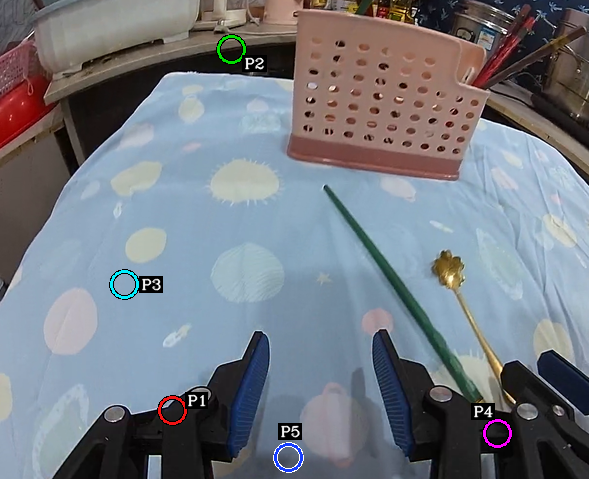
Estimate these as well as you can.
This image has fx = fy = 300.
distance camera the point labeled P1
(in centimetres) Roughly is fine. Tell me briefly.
Close to 7 cm.
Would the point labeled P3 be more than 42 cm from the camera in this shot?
No
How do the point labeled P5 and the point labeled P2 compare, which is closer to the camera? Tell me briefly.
Pretty sure it's the point labeled P5.
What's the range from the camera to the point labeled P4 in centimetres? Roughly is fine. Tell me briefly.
Its depth is about 5 cm.
